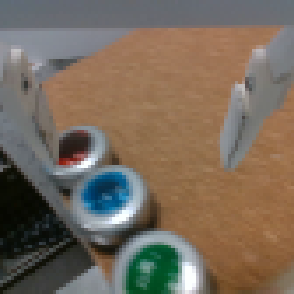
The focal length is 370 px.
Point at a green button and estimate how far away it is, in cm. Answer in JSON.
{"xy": [155, 267], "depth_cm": 24.3}
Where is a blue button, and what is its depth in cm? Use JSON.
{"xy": [106, 194], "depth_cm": 29.8}
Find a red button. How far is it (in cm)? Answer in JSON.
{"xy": [71, 155], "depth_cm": 34.3}
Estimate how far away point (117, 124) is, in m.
0.420
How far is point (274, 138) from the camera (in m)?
0.342
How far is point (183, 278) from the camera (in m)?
0.236
